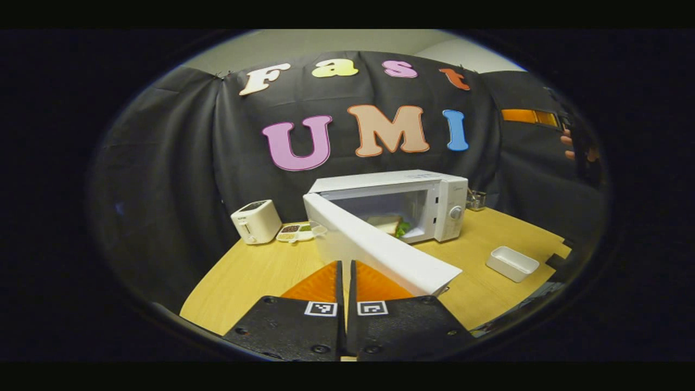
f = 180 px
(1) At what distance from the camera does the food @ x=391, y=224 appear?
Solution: around 49.8 cm
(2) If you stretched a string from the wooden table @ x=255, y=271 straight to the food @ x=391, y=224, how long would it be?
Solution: around 42.9 cm
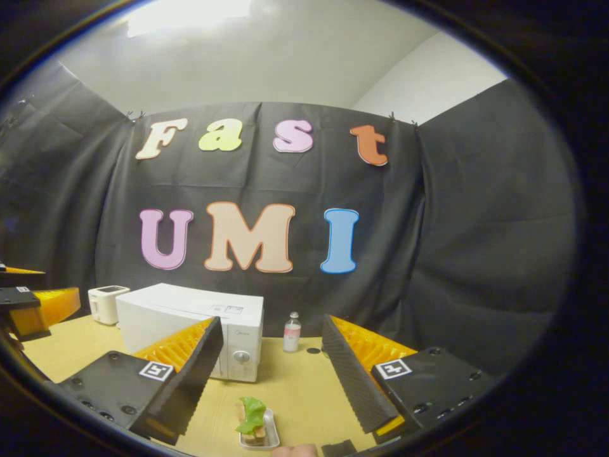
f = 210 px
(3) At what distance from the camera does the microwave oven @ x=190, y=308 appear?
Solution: around 44.0 cm
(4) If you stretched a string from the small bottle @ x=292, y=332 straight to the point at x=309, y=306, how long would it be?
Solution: around 17.2 cm
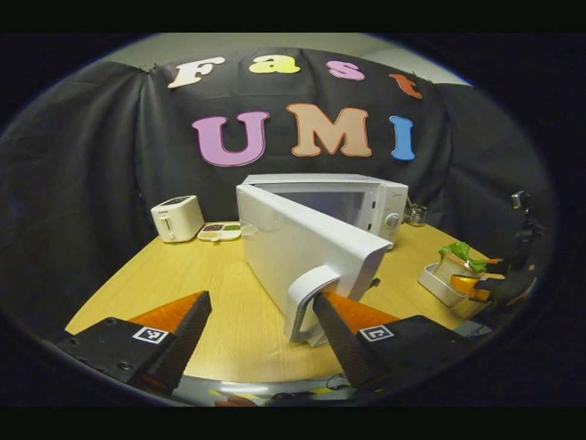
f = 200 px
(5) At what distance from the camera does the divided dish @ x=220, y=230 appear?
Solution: around 68.4 cm
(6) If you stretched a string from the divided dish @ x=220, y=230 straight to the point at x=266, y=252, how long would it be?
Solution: around 44.1 cm
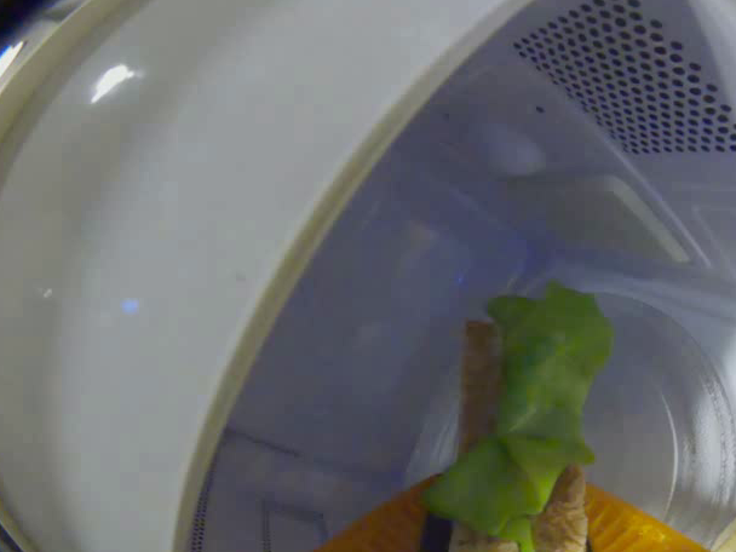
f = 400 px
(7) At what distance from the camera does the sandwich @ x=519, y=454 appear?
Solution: around 8.7 cm
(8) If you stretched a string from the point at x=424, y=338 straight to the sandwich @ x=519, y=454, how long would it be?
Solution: around 18.8 cm
